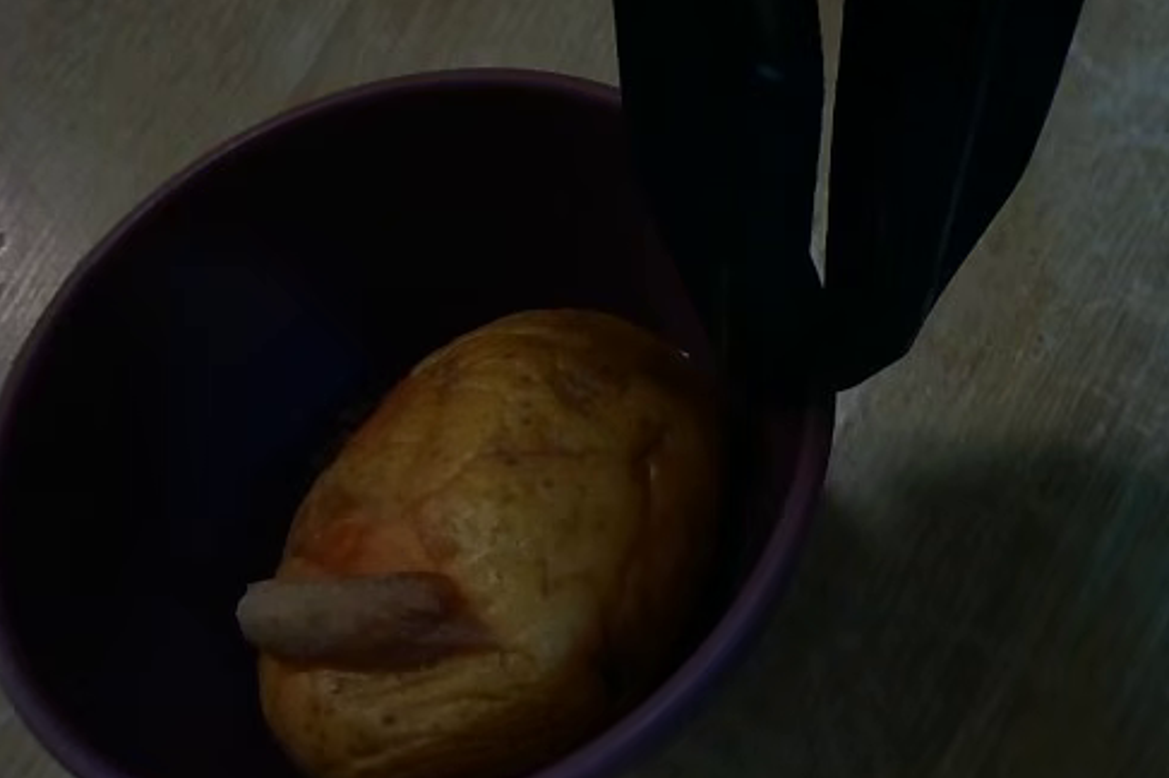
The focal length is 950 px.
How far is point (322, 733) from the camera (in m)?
0.108
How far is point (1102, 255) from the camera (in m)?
0.179
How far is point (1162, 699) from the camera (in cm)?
15.4
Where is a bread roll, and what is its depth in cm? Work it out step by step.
Location: (498, 553)
Opposite edges: (297, 762), (693, 366)
Size in the image = sqrt((693 - 297)**2 + (762 - 366)**2) = 560 px
True size ~ 7.0 cm
Depth = focal length * true size / size in the image = 950 * 7.0 / 560 = 11.9 cm
